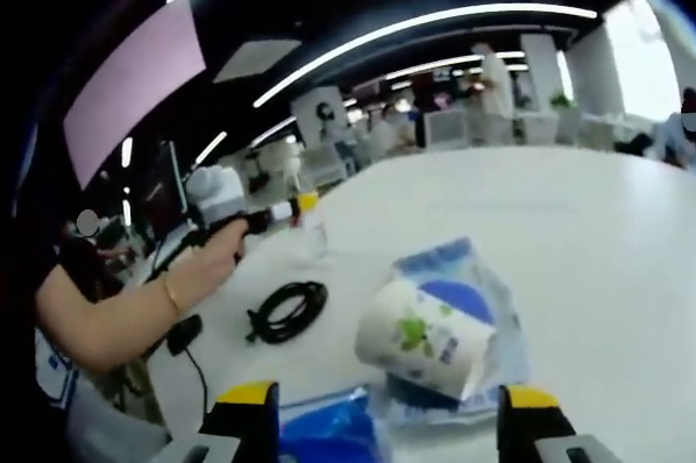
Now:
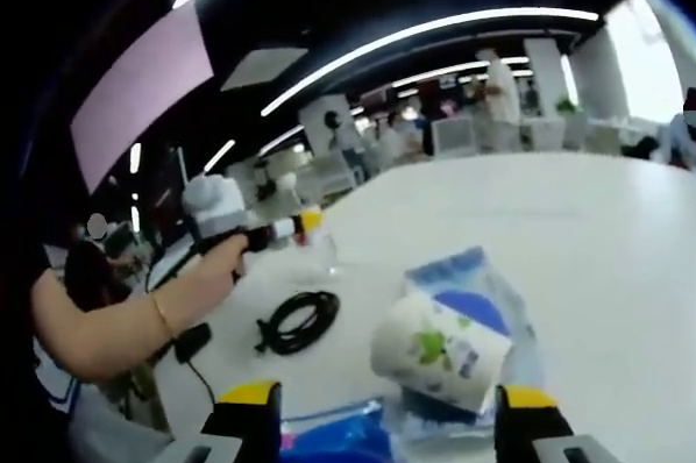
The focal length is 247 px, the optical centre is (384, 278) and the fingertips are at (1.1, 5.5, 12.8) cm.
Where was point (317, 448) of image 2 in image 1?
[305, 434]
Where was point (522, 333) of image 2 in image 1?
[507, 322]
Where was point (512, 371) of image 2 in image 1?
[496, 359]
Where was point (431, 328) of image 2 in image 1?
[413, 316]
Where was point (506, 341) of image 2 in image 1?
[489, 329]
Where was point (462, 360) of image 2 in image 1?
[443, 346]
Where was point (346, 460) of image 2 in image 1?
[333, 446]
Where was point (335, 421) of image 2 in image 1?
[323, 408]
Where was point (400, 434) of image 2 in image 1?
[385, 419]
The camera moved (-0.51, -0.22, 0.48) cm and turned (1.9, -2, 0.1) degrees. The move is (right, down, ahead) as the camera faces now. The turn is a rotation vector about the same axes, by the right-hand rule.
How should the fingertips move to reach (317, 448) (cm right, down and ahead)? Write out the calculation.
Match in image 1: (305, 434)
Lens distortion: too large to triangulate
Depth by eye ≈ 14.2 cm
Right of the camera ≈ -4.8 cm
Down from the camera ≈ 12.3 cm
Offset = (right, down, depth) − fingertips = (-4.8, 12.3, 14.2) − (1.1, 5.5, 12.8) = (-5.9, 6.8, 1.4) cm
Is that point where the fingertips would close? no
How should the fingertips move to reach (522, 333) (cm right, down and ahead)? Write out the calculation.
Match in image 1: (507, 322)
Lens distortion: too large to triangulate
Depth by eye ≈ 18.4 cm
Right of the camera ≈ 11.7 cm
Down from the camera ≈ 4.7 cm
Offset = (right, down, depth) − fingertips = (11.7, 4.7, 18.4) − (1.1, 5.5, 12.8) = (10.6, -0.8, 5.6) cm
Is that point where the fingertips would close? no
